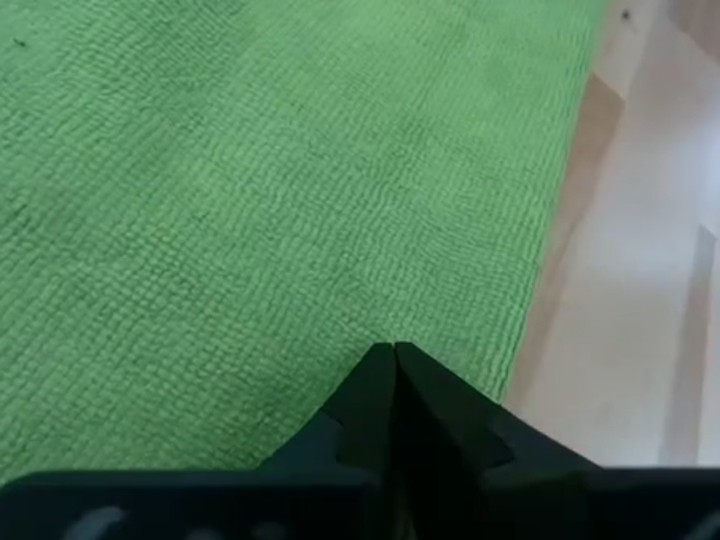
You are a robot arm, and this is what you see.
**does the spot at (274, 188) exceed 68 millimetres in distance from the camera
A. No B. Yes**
B

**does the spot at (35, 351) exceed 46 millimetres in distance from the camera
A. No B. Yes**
B

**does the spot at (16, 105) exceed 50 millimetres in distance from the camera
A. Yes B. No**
A

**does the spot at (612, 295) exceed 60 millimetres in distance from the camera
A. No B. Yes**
B

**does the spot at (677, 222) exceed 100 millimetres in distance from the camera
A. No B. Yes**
B

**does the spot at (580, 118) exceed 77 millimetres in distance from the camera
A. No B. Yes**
B

